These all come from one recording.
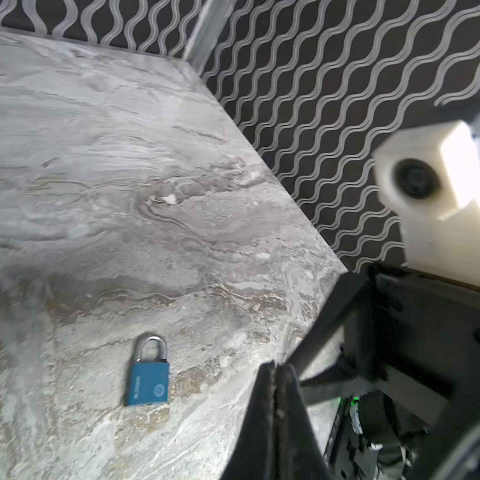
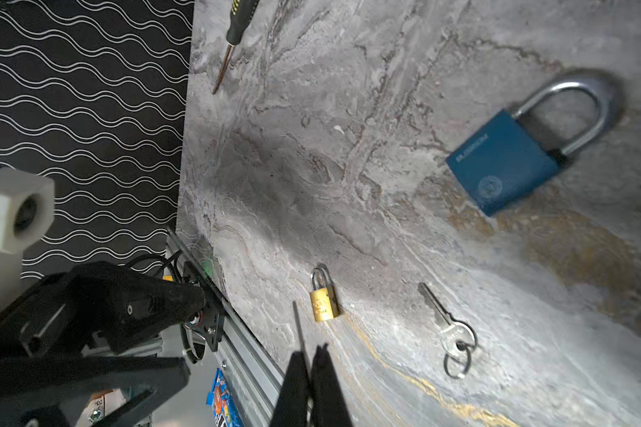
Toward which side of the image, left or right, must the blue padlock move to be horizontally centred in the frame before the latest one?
Right

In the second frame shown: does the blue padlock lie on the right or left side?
Right

